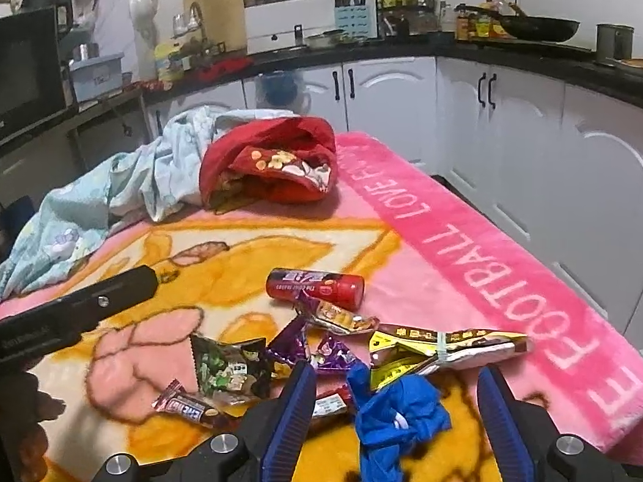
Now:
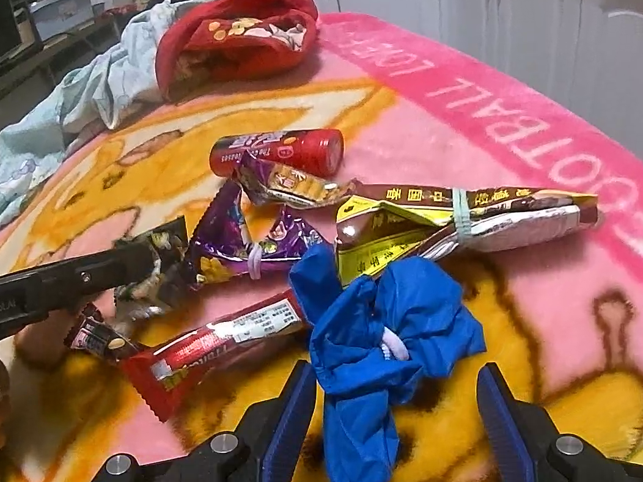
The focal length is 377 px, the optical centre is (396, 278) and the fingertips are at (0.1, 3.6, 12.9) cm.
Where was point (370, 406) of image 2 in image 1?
[390, 453]
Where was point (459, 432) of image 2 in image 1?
[437, 469]
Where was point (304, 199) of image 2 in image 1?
[340, 327]
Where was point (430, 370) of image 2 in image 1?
[421, 436]
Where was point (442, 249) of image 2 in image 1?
[430, 369]
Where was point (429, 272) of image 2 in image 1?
[421, 382]
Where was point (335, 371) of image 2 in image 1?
[370, 432]
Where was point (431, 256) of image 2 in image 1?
[423, 373]
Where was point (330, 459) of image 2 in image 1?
[366, 481]
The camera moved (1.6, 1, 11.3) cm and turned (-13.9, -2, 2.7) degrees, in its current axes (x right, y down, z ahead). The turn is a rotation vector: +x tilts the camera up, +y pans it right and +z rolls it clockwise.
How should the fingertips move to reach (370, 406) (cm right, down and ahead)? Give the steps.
In image 1: (390, 453)
Lens distortion: too large to triangulate
Estimated depth ≈ 11.6 cm
Right of the camera ≈ -0.8 cm
Down from the camera ≈ 4.1 cm
From the fingertips = (right, down, depth) - fingertips = (-0.8, 4.1, 11.6) - (0.1, 3.6, 12.9) = (-0.9, 0.5, -1.3) cm
If I closed now, would that point be between the fingertips? yes
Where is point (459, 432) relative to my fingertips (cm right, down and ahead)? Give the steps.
In image 1: (437, 469)
Lens distortion: too large to triangulate
Estimated depth ≈ 12.6 cm
Right of the camera ≈ 2.3 cm
Down from the camera ≈ 5.5 cm
From the fingertips = (right, down, depth) - fingertips = (2.3, 5.5, 12.6) - (0.1, 3.6, 12.9) = (2.2, 1.9, -0.3) cm
If I closed now, would that point be between the fingertips? maybe
